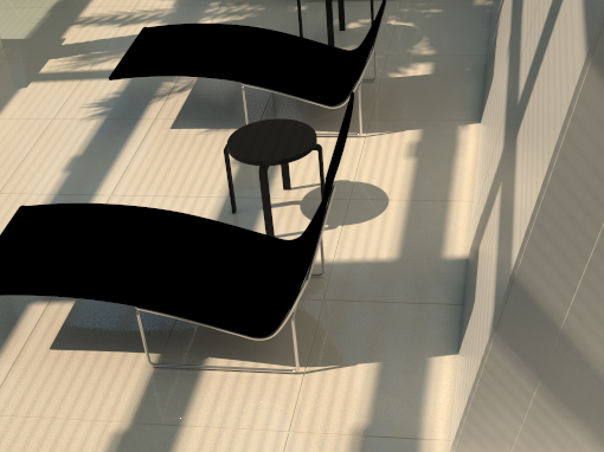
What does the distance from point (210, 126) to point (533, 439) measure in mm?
4143

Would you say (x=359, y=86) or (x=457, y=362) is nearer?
(x=457, y=362)

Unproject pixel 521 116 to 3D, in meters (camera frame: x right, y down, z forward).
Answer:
(1.07, -0.51, 5.28)

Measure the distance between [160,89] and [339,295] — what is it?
3.28 metres

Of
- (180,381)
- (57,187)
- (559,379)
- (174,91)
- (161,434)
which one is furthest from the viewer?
(174,91)

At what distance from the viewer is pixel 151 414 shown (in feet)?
17.3

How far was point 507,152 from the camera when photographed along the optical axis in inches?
218

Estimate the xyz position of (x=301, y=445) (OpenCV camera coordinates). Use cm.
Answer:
(0, 106, 498)

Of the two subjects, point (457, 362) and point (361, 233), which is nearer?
point (457, 362)

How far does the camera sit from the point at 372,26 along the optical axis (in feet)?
26.8

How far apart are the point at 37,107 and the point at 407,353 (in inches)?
171

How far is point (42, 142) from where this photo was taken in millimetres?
8046

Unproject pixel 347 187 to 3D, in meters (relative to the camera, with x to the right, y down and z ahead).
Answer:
(0.30, -0.24, 7.11)

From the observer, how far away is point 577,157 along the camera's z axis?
3.97 meters

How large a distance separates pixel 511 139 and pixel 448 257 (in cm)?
102

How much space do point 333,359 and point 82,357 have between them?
1403 millimetres

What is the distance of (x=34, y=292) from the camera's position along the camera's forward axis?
5470 mm

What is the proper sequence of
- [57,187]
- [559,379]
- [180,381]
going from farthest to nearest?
[57,187]
[180,381]
[559,379]

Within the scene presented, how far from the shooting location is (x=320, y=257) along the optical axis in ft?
21.0

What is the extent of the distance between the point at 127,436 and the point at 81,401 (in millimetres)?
401

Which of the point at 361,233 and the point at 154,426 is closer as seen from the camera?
the point at 154,426

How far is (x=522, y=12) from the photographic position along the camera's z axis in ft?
21.5

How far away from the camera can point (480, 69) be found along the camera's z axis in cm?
852
